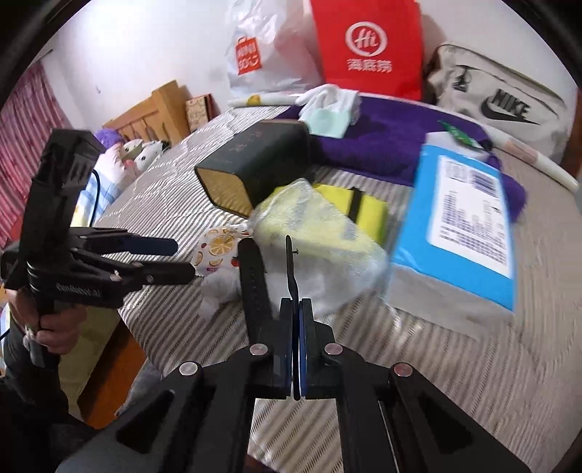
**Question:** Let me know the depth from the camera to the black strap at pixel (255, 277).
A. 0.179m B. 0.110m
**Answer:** A

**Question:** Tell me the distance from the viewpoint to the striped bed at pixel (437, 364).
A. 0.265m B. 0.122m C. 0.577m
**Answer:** B

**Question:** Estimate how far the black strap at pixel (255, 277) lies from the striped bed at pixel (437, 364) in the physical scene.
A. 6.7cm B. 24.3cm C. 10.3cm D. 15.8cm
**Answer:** D

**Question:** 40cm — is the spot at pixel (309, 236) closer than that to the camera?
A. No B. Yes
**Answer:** B

